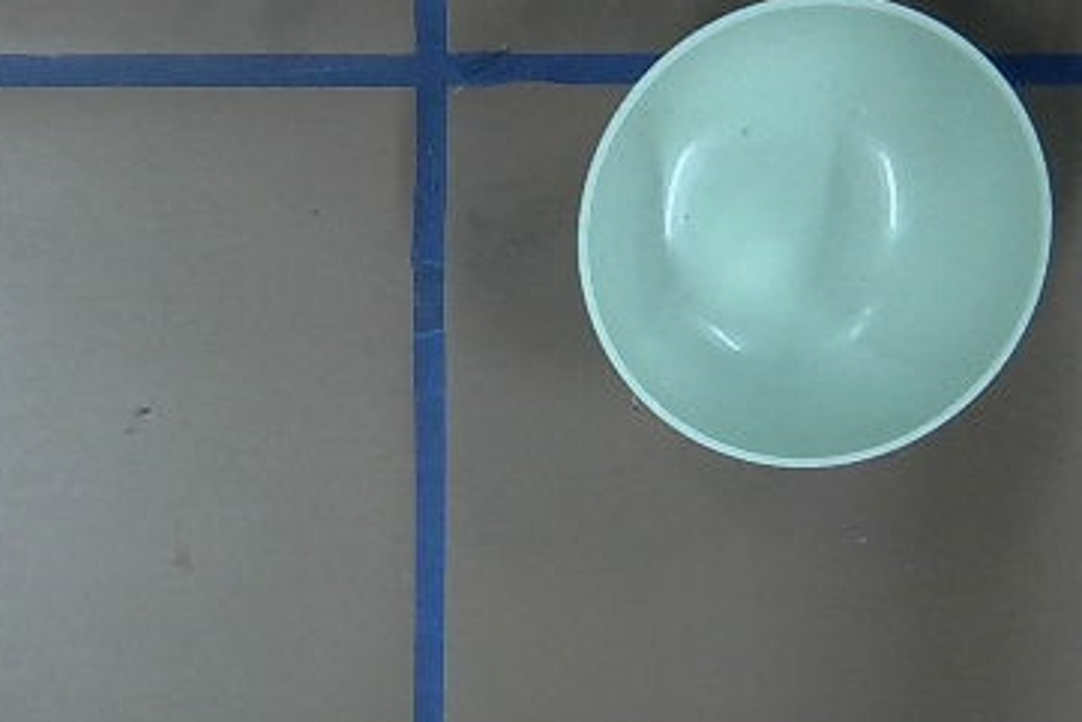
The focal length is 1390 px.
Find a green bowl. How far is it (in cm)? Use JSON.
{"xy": [816, 229], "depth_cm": 44.4}
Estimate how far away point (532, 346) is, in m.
0.455
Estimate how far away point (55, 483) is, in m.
0.459
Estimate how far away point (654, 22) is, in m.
0.438
